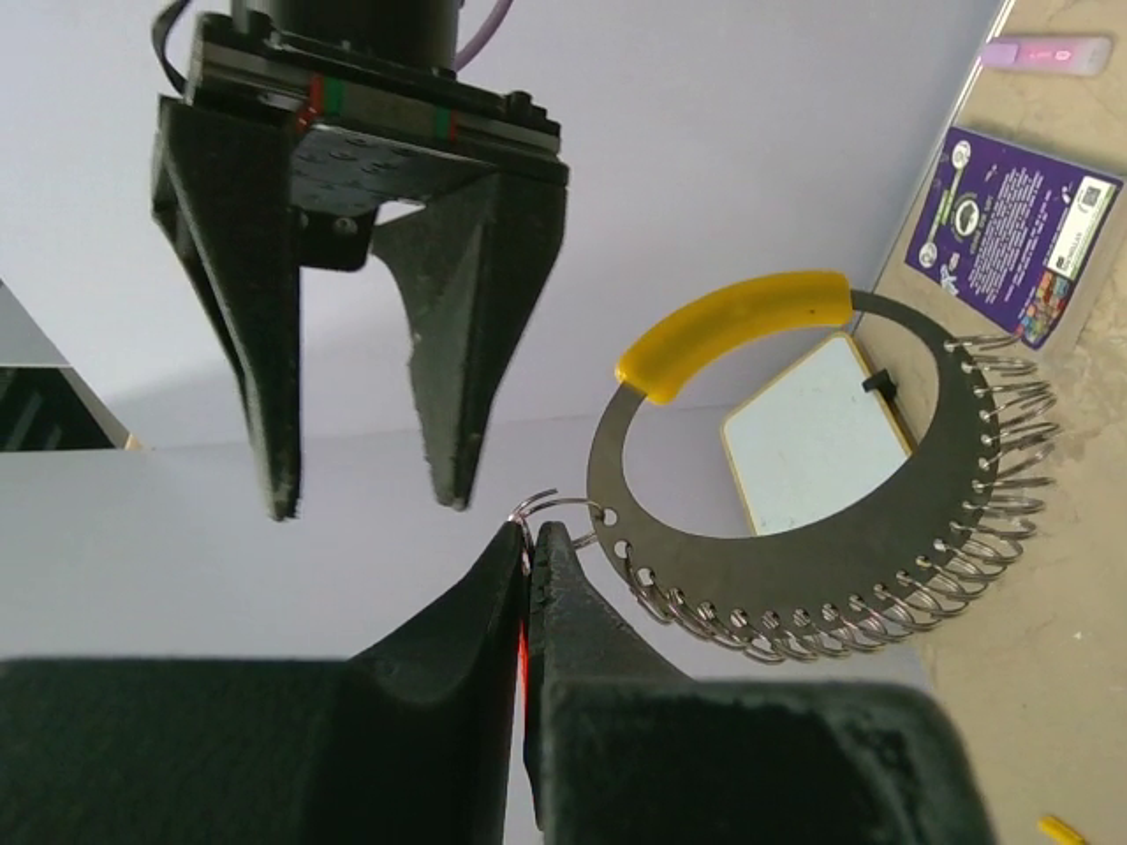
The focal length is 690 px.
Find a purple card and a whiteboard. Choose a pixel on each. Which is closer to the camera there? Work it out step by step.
Purple card: at (1011, 219), depth ~ 54.4 cm
Whiteboard: at (812, 444), depth ~ 79.9 cm
Depths: 54.4 < 79.9
Answer: purple card
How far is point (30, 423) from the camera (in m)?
2.304
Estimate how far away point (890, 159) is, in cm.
72.0
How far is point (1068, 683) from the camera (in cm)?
54.9
